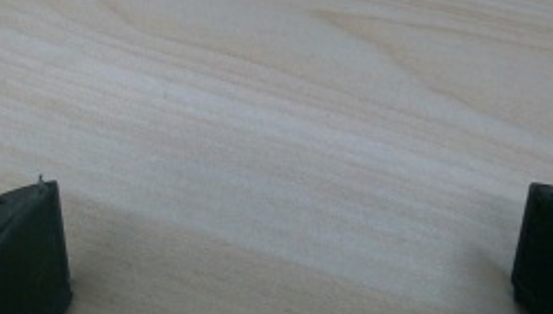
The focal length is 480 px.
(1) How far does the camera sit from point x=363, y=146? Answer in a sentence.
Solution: Point x=363, y=146 lies at roughly 11.4cm from the camera.
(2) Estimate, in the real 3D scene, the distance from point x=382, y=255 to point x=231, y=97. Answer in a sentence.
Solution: As the crow flies, point x=382, y=255 to point x=231, y=97 is 5.2cm.
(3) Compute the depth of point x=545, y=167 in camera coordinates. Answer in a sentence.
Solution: Point x=545, y=167 sits 11.4cm from the camera.
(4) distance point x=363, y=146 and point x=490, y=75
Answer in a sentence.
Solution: From point x=363, y=146 to point x=490, y=75 it is 4.1cm.
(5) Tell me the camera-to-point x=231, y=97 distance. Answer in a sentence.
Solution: The depth of point x=231, y=97 is 11.9cm.
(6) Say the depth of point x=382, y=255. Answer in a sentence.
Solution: In camera coordinates, point x=382, y=255 has a depth of 10.1cm.
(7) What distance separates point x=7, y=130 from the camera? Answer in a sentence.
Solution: Seen from the camera, point x=7, y=130 lies at a depth of 11.1cm.
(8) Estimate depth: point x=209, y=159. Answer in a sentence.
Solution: Measured from the camera, point x=209, y=159 is 11.0cm away.
